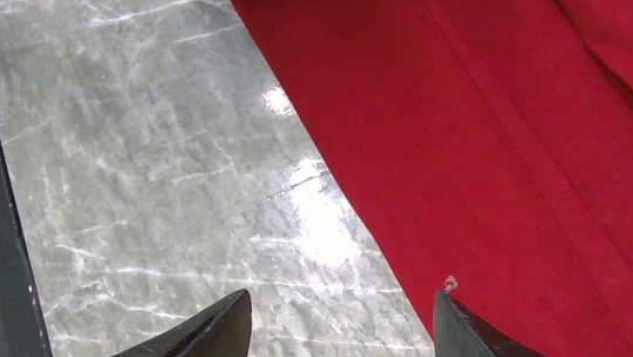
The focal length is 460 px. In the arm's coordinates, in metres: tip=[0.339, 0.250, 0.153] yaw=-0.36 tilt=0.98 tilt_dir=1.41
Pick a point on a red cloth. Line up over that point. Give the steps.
Red cloth: pixel (515, 120)
Spot straight below the gripper: (411, 292)
Error right in the image ~ 0.061 m
Error up in the image ~ 0.099 m
Image right, in the arm's axes = (cos(yaw), sin(yaw)) = (cos(-0.36), sin(-0.36)) = (0.936, -0.352)
Image up, in the arm's axes = (-sin(yaw), cos(yaw)) = (0.352, 0.936)
Move = error right * image right + error up * image up = 0.061 * (0.936, -0.352) + 0.099 * (0.352, 0.936) = (0.092, 0.071) m
New position = tip + move = (0.339, 0.250) + (0.092, 0.071) = (0.431, 0.321) m
Distance to move = sqrt(0.092**2 + 0.071**2) = 0.116 m
Already lined up (within 0.02 m)? 0.116 >= 0.02, so no
